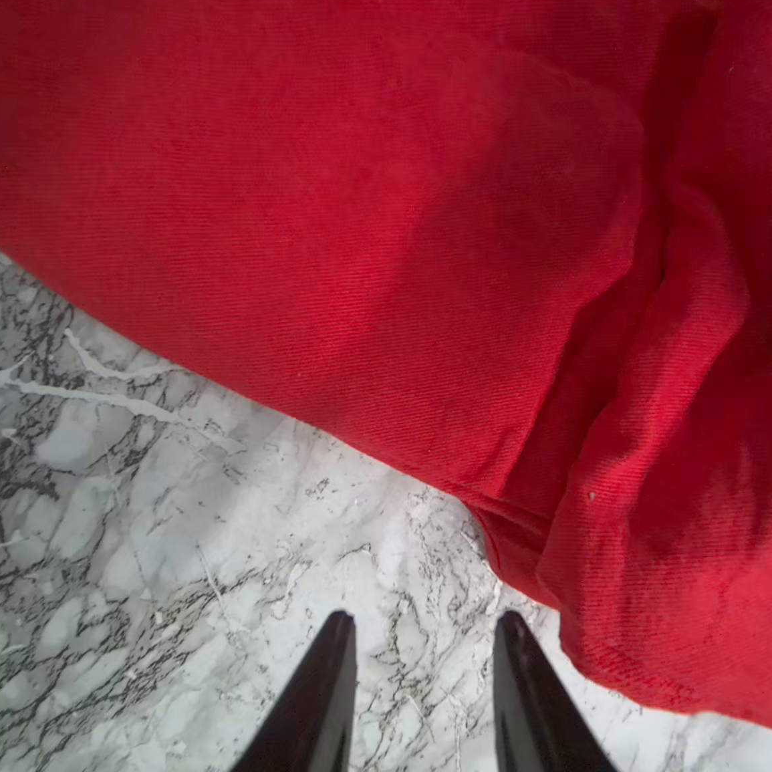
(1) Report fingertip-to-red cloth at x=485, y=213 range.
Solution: 12.5cm
